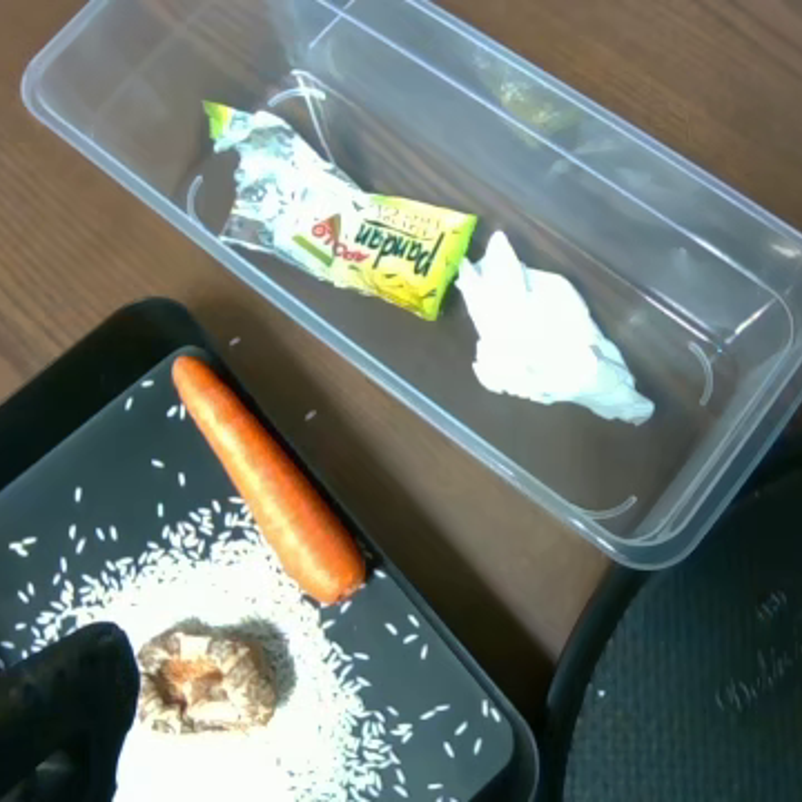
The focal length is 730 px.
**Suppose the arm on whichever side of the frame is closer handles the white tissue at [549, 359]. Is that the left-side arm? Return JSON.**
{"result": "no"}

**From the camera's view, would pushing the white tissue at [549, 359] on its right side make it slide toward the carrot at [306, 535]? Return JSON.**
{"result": "yes"}

